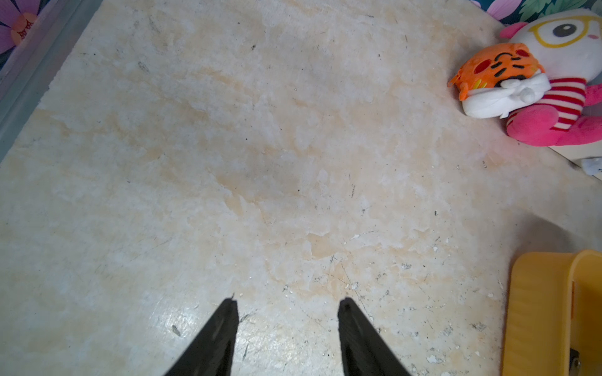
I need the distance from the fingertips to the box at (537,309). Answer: 37.0 centimetres.
